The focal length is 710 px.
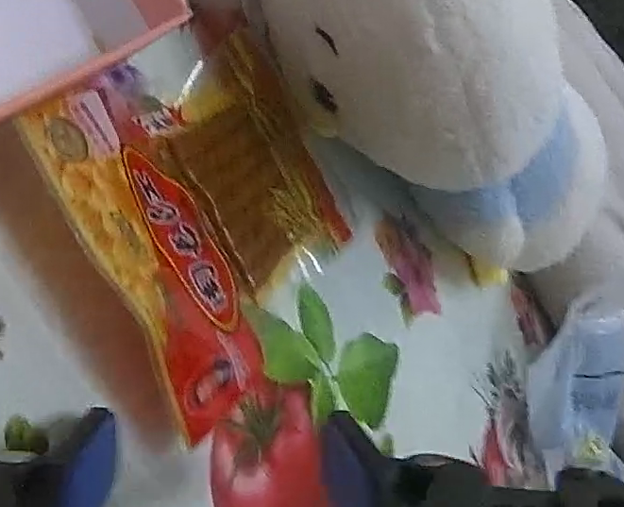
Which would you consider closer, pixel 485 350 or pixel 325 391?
pixel 325 391

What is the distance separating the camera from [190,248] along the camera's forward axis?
194mm

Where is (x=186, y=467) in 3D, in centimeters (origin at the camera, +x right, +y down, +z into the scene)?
(-3.3, 5.8, 18.2)

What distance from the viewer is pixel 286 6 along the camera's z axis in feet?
0.80

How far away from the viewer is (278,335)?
0.769ft

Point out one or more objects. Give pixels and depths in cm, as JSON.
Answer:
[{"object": "yellow-and-red snack packet", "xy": [194, 228], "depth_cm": 20.4}, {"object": "white plush toy", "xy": [421, 67], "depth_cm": 23.1}, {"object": "worktop", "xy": [412, 256], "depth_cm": 34.3}]

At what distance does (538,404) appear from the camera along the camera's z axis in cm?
39.7

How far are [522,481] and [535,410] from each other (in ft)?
0.14

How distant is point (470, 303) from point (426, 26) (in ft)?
0.65

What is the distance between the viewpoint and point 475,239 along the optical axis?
31.8cm

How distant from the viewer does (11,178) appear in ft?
0.54

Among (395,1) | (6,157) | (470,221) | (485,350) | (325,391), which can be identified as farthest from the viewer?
(485,350)

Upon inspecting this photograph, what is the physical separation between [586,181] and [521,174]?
52 mm

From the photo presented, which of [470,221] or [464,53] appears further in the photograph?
[470,221]

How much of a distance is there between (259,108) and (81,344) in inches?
5.08

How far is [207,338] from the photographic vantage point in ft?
0.60

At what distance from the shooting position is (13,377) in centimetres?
14.8

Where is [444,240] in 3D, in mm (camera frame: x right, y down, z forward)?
(72, -7, 382)
